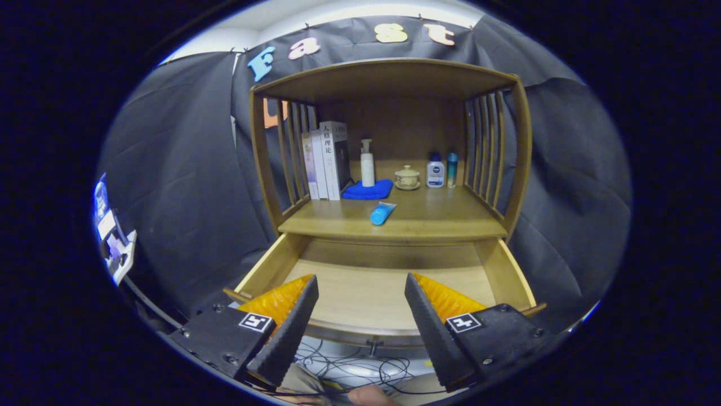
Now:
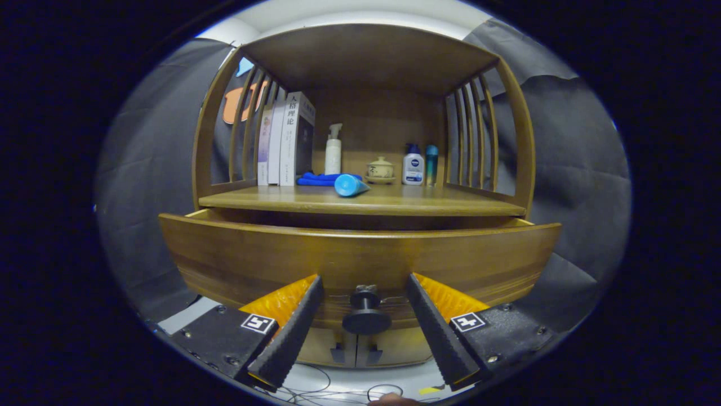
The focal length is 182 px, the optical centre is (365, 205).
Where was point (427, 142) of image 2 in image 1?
[448, 149]
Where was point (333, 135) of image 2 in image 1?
[365, 149]
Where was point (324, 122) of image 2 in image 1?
[356, 133]
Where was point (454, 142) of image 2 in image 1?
[471, 149]
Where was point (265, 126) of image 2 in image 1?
[307, 152]
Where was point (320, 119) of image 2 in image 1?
[352, 132]
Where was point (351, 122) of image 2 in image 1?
[379, 131]
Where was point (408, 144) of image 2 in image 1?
[430, 153]
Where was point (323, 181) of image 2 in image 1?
[361, 195]
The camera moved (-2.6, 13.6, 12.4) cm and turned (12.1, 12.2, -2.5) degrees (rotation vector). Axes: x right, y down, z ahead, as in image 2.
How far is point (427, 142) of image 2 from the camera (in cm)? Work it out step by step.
In image 1: (448, 149)
Lens distortion: too large to triangulate
Depth: about 51.6 cm
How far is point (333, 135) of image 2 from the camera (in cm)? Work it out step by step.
In image 1: (365, 149)
Lens distortion: too large to triangulate
Depth: about 47.6 cm
